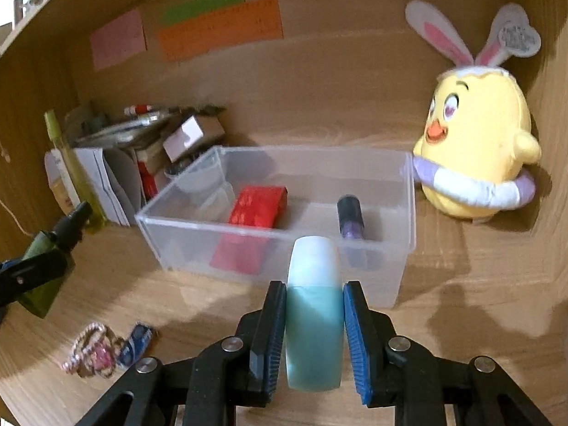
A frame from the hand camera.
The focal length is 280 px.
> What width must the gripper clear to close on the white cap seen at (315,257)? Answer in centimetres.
2.2 centimeters.
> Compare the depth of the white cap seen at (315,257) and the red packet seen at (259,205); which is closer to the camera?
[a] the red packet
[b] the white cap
b
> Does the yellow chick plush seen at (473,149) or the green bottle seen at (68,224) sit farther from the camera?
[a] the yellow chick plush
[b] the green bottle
a
